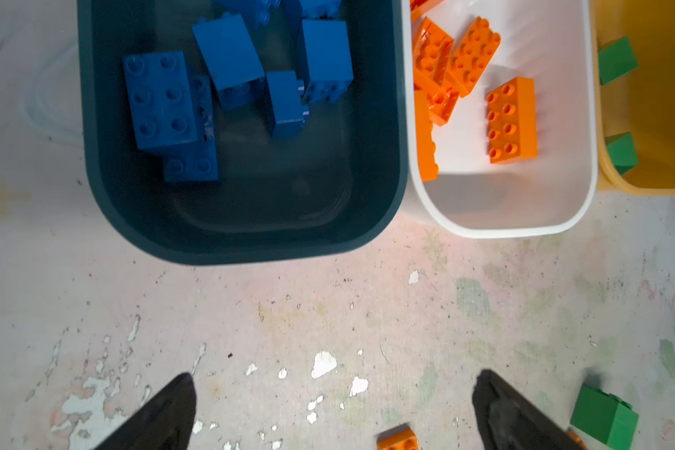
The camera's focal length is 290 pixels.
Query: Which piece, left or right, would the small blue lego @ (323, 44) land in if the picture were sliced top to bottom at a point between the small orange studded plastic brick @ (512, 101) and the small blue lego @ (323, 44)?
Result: left
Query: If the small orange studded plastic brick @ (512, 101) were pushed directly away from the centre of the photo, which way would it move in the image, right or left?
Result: right
